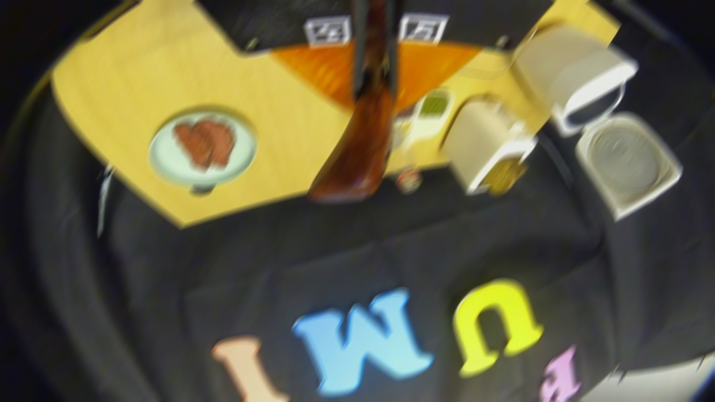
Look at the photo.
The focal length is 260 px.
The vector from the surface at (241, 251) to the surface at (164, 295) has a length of 0.327 m.
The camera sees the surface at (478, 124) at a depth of 0.490 m.
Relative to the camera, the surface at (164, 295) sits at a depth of 0.578 m.
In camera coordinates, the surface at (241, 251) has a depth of 0.700 m.
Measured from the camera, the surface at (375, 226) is 0.780 m away.
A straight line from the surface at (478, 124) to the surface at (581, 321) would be 0.965 m long.
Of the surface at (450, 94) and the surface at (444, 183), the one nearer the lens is the surface at (450, 94).
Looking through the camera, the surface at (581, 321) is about 0.616 m away.
